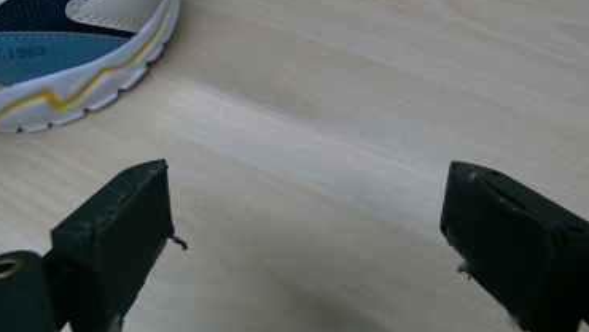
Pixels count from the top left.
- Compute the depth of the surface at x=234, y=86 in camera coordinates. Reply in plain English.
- About 17.7 cm.
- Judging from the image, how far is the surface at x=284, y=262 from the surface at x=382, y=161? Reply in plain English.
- Estimated: 6.5 cm.
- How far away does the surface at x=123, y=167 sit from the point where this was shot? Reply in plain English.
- 15.8 cm.
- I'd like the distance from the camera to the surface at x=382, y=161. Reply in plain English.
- I'd say 16.3 cm.
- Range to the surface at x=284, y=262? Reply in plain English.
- It's roughly 14.4 cm from the lens.
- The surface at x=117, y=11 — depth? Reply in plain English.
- Roughly 14.9 cm from the viewpoint.
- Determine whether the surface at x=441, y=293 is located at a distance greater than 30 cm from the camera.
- No.
